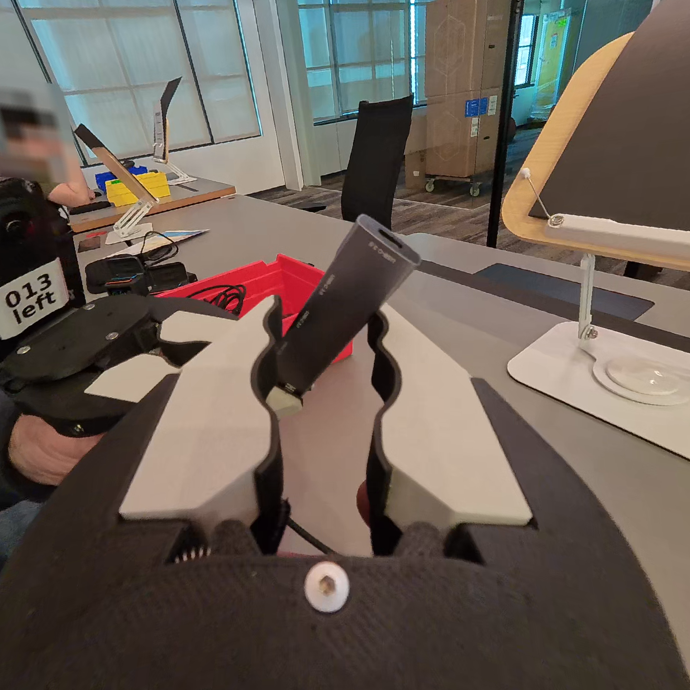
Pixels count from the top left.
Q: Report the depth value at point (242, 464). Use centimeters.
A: about 7.0 cm
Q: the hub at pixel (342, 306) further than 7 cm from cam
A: yes
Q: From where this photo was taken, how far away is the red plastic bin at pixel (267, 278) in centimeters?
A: about 59.6 cm
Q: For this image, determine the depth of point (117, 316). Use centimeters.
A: about 19.3 cm
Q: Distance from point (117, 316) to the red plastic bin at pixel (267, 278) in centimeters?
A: about 41.4 cm
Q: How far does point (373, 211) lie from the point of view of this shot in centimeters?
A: about 133.7 cm
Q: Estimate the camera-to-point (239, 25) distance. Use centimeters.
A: about 436.4 cm
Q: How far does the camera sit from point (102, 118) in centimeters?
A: about 393.7 cm
